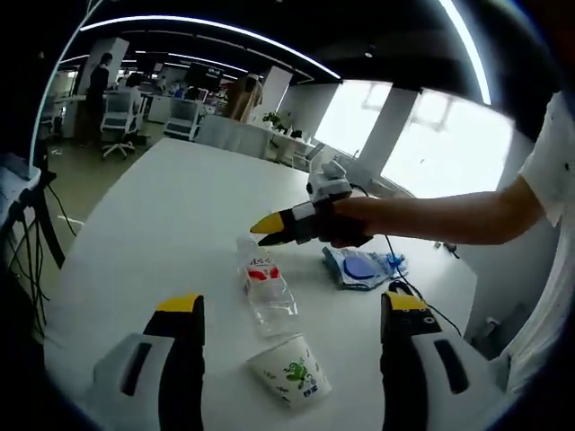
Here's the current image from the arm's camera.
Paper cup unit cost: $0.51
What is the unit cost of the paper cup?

$0.51

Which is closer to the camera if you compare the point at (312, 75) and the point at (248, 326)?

point at (248, 326)

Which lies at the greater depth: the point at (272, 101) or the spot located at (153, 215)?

point at (272, 101)

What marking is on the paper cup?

A green printed design

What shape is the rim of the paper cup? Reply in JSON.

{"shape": "round"}

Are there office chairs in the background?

Yes, there are.

